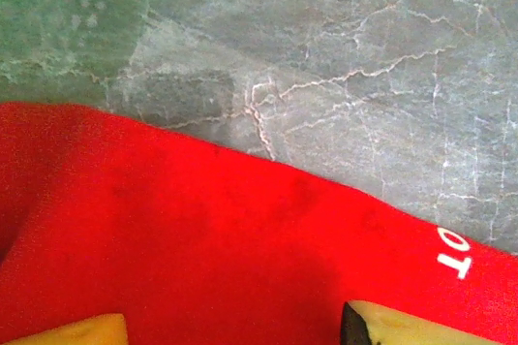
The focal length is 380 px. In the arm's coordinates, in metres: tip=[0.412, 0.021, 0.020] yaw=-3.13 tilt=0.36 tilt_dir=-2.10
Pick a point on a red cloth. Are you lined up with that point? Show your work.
Red cloth: pixel (228, 255)
Going straight down, the gripper lands at: (232, 319)
Gap right in the picture ≈ -0.001 m
Gap up in the picture ≈ 0.016 m
Picture right, in the arm's axes = (cos(yaw), sin(yaw)) = (cos(-3.13), sin(-3.13)) = (-1.000, -0.012)
Picture up, in the arm's axes = (-sin(yaw), cos(yaw)) = (0.012, -1.000)
Move = gap right * picture right + gap up * picture up = -0.001 * (-1.000, -0.012) + 0.016 * (0.012, -1.000) = (0.001, -0.016) m
Target = tip + move = (0.412, 0.021) + (0.001, -0.016) = (0.413, 0.005) m
Length of the move = sqrt(0.001^2 + (-0.016)^2) = 0.016 m
Lined up (within 0.02 m)? 0.016 < 0.02, so yes
